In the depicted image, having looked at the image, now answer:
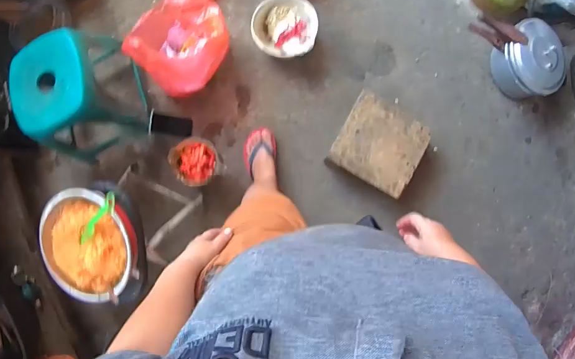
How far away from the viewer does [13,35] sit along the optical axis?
3.761 ft

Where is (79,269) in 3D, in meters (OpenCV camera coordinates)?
(-0.460, 0.220, 0.758)

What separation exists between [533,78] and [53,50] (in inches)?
59.81

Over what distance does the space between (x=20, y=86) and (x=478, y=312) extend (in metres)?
1.08

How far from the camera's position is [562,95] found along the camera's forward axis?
4.161 ft

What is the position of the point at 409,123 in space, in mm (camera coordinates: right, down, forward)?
(391, -169, 1175)

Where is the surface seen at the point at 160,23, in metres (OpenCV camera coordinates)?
(-0.391, -0.472, 1.058)

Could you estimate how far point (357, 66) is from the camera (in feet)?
4.23

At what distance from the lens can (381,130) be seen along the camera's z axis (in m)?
1.17

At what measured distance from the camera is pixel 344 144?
116.8 centimetres

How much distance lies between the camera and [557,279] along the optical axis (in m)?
1.38

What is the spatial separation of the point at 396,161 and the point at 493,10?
693 mm

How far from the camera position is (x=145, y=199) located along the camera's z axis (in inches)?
46.53

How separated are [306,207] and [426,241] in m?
0.80

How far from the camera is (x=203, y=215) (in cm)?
127.9

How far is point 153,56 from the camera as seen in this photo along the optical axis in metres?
0.96
